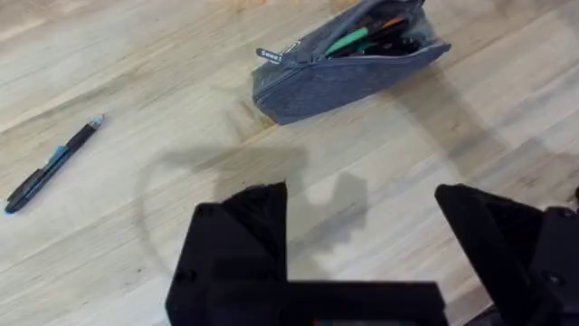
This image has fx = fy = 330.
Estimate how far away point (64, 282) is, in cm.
37.3
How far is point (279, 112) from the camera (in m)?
0.388
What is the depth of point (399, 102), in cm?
44.2
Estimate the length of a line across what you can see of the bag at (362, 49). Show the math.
True size ≈ 23.8 cm
Opposite edges: (253, 100), (426, 20)
Apparent size = sqrt((426 - 253)^2 + (100 - 20)^2) = 191 px
